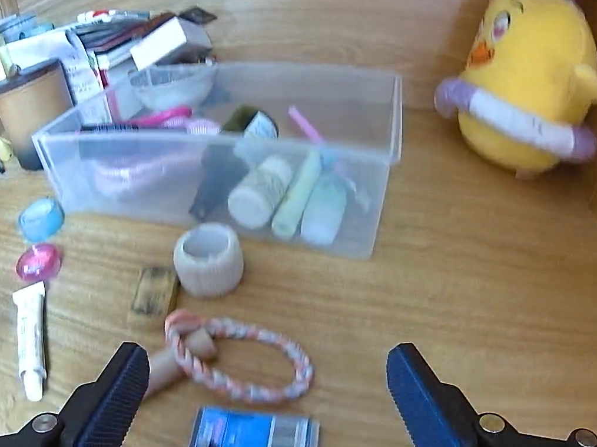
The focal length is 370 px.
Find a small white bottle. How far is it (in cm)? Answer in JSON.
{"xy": [251, 203], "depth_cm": 21.6}
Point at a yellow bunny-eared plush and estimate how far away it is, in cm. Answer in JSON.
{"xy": [532, 54], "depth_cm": 19.0}
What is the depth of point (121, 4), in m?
0.386
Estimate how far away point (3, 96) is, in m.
0.284
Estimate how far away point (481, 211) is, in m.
0.243
